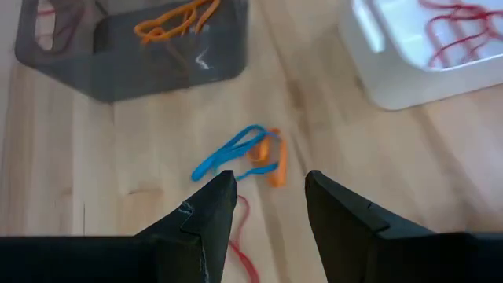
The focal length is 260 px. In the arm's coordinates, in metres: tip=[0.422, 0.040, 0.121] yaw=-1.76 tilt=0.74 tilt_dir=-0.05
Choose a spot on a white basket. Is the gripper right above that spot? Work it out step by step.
White basket: pixel (383, 23)
Going straight down, the gripper lands at: (281, 212)
Offset right in the image: about 0.082 m
Offset up in the image: about 0.127 m
Image right, in the arm's axes = (cos(yaw), sin(yaw)) = (cos(-1.76), sin(-1.76)) = (-0.188, -0.982)
Image up, in the arm's axes = (-sin(yaw), cos(yaw)) = (0.982, -0.188)
Move = offset right * image right + offset up * image up = 0.082 * (-0.188, -0.982) + 0.127 * (0.982, -0.188) = (0.109, -0.104) m
Target = tip + move = (0.422, 0.040) + (0.109, -0.104) = (0.531, -0.064) m
Distance to move = sqrt(0.109^2 + (-0.104)^2) = 0.151 m
Lined up (within 0.02 m)? 0.151 >= 0.02, so no
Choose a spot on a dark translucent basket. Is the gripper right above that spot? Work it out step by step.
Dark translucent basket: pixel (98, 59)
Going straight down, the gripper lands at: (281, 212)
Offset right in the image: about -0.139 m
Offset up in the image: about 0.111 m
Image right, in the arm's axes = (cos(yaw), sin(yaw)) = (cos(-1.76), sin(-1.76)) = (-0.188, -0.982)
Image up, in the arm's axes = (-sin(yaw), cos(yaw)) = (0.982, -0.188)
Move = offset right * image right + offset up * image up = -0.139 * (-0.188, -0.982) + 0.111 * (0.982, -0.188) = (0.135, 0.116) m
Target = tip + move = (0.422, 0.040) + (0.135, 0.116) = (0.557, 0.156) m
Distance to move = sqrt(0.135^2 + 0.116^2) = 0.178 m
Lined up (within 0.02 m)? 0.178 >= 0.02, so no
